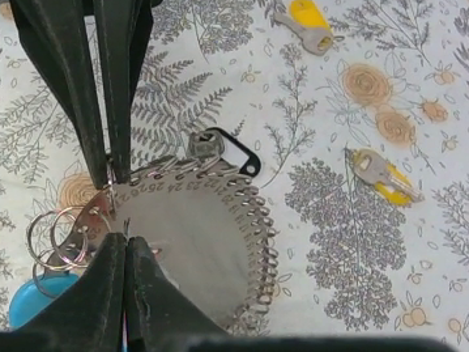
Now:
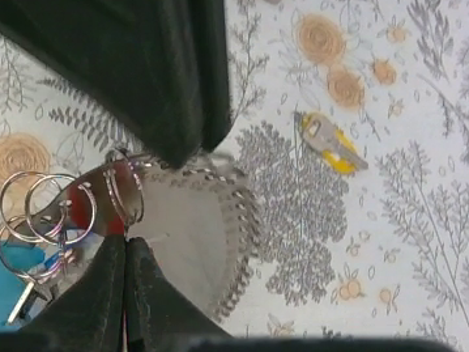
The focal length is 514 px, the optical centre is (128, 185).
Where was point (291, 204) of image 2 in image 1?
[347, 233]
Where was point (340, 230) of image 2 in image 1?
[399, 259]
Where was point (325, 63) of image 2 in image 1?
[373, 105]
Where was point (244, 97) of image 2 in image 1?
[295, 137]
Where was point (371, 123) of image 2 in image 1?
[425, 158]
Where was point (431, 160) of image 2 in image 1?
out of view
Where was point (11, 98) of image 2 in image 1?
hidden
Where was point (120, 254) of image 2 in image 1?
on the gripper
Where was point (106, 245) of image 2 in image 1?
on the gripper
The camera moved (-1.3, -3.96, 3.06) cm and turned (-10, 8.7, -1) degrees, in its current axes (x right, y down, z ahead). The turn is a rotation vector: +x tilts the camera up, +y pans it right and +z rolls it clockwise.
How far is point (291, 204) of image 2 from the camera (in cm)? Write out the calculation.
Match in image 1: (347, 233)
Lens distortion: small
Without the rotation = (347, 233) rotated by (10, -8.7, 1) degrees = (259, 146)
Disparity in y = 146 − 204 = -58 px
Pixels from centre = 146 − 185 = -39 px
Depth = (focal length × move down − pixels from centre × move ahead) ÷ disparity = (514 × (-3.96) − (-39) × 3.06) ÷ (-58) = (-2035.44 − (-119.34)) ÷ (-58) = -1916.1 ÷ (-58) = 33.0 cm
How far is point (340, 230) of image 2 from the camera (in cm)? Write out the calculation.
Match in image 1: (399, 259)
Lens distortion: small
Without the rotation = (399, 259) rotated by (10, -8.7, 1) degrees = (303, 171)
Disparity in y = 171 − 230 = -59 px
Pixels from centre = 171 − 185 = -14 px
Depth = (focal length × move down − pixels from centre × move ahead) ÷ disparity = (514 × (-3.96) − (-14) × 3.06) ÷ (-59) = (-2035.44 − (-42.84)) ÷ (-59) = -1992.6 ÷ (-59) = 33.8 cm
